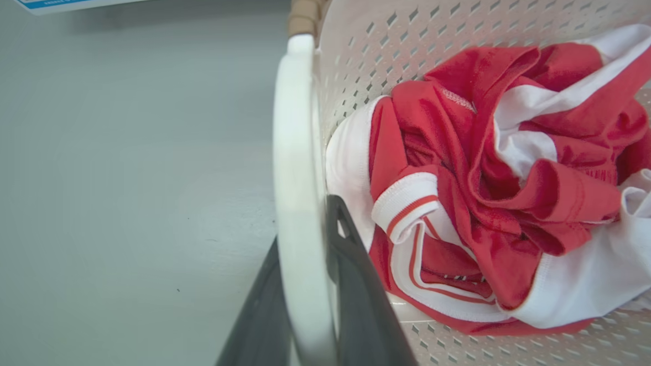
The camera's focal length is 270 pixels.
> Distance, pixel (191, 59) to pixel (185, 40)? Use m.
0.019 m.
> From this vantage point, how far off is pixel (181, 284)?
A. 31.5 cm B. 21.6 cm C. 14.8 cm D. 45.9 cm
B.
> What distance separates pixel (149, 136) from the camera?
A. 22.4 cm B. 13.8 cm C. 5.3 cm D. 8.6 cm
A.
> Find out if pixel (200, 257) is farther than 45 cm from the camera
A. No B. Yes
A.
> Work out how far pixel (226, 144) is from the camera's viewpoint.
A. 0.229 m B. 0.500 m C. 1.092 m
A.
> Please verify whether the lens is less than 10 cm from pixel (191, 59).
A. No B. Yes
A.
